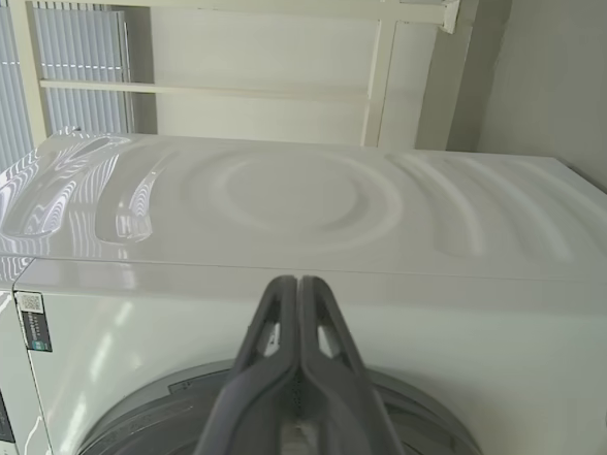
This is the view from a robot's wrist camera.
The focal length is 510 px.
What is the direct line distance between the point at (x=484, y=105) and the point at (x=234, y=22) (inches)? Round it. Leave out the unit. 22
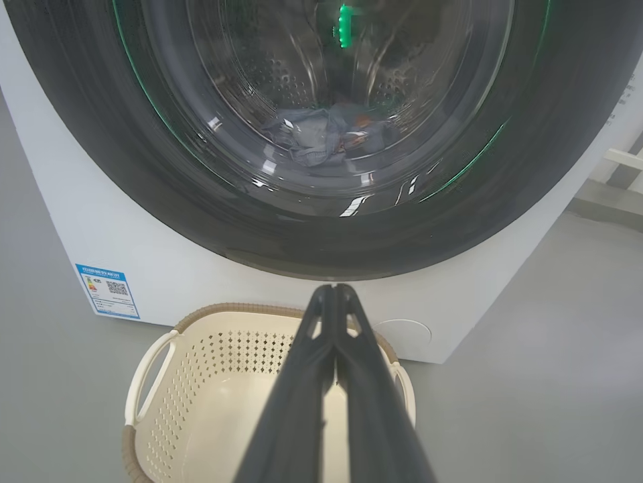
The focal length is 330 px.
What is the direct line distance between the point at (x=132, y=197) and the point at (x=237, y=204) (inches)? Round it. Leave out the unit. 4
